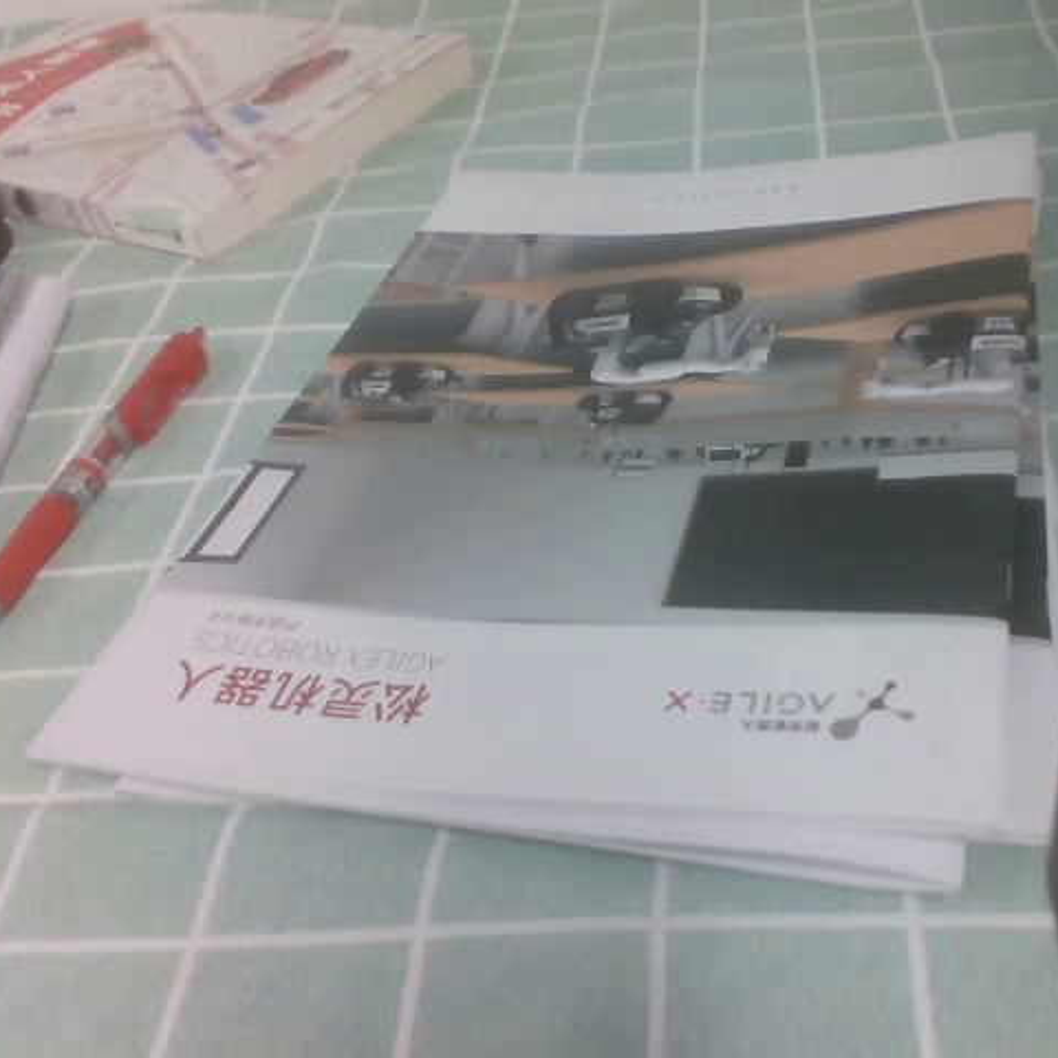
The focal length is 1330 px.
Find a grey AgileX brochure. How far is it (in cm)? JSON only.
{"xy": [666, 505], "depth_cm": 34.1}
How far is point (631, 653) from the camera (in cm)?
30.1
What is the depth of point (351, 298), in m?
0.47
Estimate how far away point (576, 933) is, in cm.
26.0
